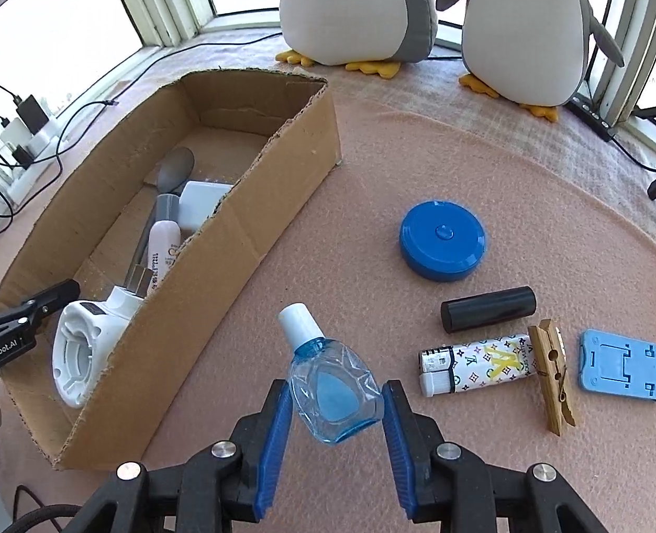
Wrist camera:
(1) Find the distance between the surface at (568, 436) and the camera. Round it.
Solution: approximately 12 cm
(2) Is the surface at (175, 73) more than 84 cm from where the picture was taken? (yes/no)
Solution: no
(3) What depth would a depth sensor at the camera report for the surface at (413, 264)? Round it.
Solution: approximately 17 cm
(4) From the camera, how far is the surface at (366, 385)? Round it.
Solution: approximately 10 cm
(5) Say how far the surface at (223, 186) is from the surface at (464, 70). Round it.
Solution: approximately 29 cm
